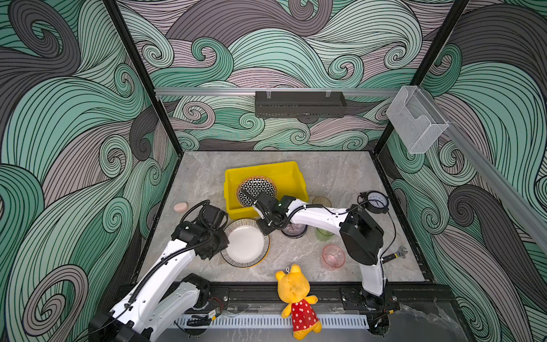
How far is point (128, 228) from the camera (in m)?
0.829
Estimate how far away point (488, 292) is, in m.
0.647
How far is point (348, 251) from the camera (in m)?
0.522
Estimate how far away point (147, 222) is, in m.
0.960
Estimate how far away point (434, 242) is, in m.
0.854
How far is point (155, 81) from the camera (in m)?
0.950
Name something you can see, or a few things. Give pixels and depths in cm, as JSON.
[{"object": "yellow plush bear red dress", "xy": [294, 287], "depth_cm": 70.3}, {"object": "pink plastic cup", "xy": [332, 258], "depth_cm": 83.7}, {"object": "pink soap bar", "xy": [177, 208], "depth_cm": 97.9}, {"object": "white slotted cable duct", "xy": [343, 321], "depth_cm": 71.2}]
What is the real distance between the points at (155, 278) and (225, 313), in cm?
39.6
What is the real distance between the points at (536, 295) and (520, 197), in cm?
24.7
